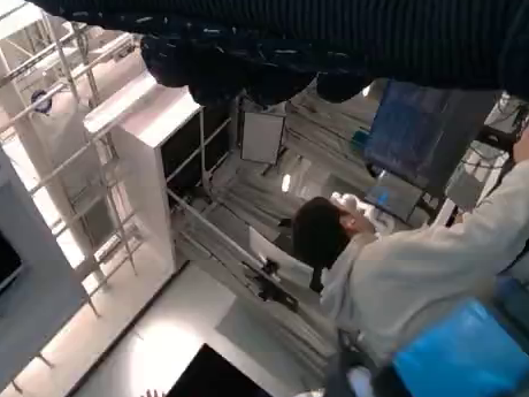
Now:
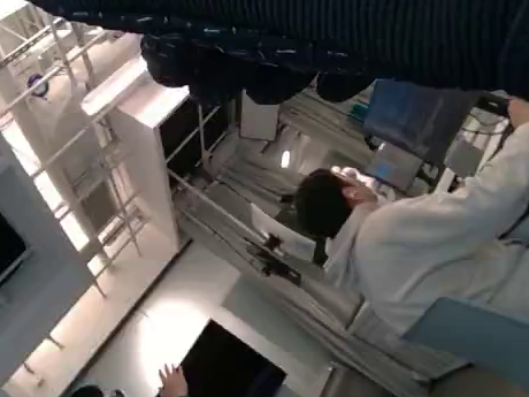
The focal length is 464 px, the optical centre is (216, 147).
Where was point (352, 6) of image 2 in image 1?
on the gripper
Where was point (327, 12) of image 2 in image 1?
on the gripper
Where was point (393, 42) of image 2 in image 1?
on the gripper
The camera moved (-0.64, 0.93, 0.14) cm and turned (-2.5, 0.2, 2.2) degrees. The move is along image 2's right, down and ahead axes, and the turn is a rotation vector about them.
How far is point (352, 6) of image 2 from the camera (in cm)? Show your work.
Same point in image 1: it moves with the camera, so can't triangulate
Depth ≈ 6.6 cm
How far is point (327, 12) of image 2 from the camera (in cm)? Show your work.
Same point in image 1: it moves with the camera, so can't triangulate
Depth ≈ 6.8 cm
